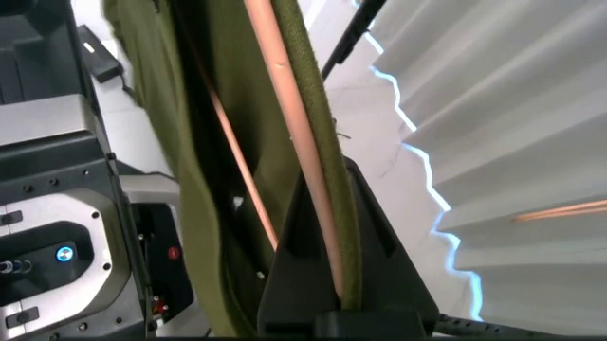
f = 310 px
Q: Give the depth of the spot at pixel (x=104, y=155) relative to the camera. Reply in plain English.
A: The spot at pixel (x=104, y=155) is at a depth of 0.380 m.
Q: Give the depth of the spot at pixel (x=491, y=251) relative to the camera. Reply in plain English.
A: The spot at pixel (x=491, y=251) is at a depth of 1.147 m.
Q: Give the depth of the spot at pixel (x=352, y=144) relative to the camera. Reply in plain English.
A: The spot at pixel (x=352, y=144) is at a depth of 1.345 m.
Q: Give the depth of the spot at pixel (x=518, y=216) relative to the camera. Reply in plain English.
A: The spot at pixel (x=518, y=216) is at a depth of 1.033 m.
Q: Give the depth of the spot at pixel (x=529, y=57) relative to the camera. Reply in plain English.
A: The spot at pixel (x=529, y=57) is at a depth of 0.937 m.
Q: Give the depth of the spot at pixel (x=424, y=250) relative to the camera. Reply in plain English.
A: The spot at pixel (x=424, y=250) is at a depth of 1.286 m.
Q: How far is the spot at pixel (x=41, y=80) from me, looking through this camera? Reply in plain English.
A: The estimated depth of the spot at pixel (x=41, y=80) from the camera is 0.361 m.
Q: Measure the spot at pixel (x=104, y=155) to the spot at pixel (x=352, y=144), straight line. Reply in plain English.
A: The actual distance between the spot at pixel (x=104, y=155) and the spot at pixel (x=352, y=144) is close to 1.077 m.
